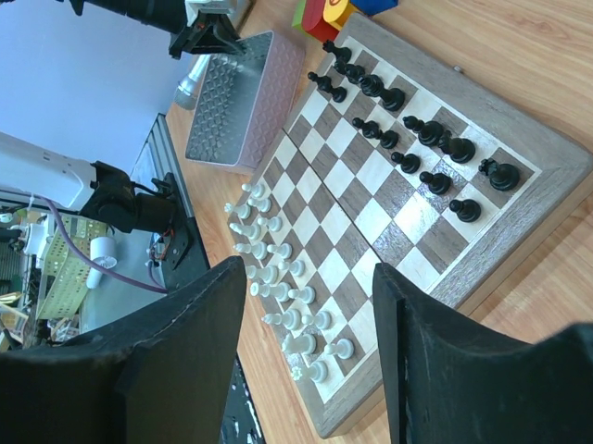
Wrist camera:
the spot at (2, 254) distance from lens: 172 inches
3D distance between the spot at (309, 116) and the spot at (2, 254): 199 inches
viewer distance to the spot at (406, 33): 15 inches
